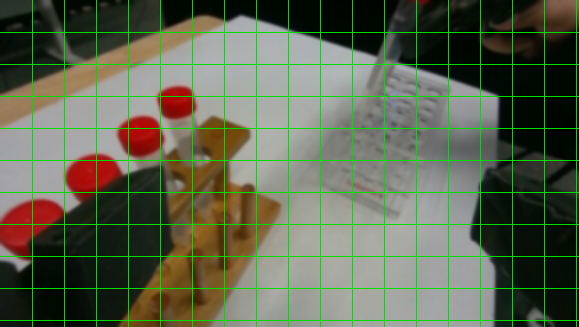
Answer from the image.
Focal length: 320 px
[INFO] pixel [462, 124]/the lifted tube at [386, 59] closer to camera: the lifted tube at [386, 59]
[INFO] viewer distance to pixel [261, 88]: 45.4 centimeters
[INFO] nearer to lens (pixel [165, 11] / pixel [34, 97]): pixel [34, 97]
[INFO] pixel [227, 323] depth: 21.9 centimeters
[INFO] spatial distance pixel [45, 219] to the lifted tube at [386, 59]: 24.1 centimeters
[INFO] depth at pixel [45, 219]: 11.6 centimeters
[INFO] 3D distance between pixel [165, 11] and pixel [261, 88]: 124.5 centimeters
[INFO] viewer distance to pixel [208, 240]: 24.9 centimeters
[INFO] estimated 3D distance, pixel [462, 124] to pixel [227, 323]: 39.7 centimeters
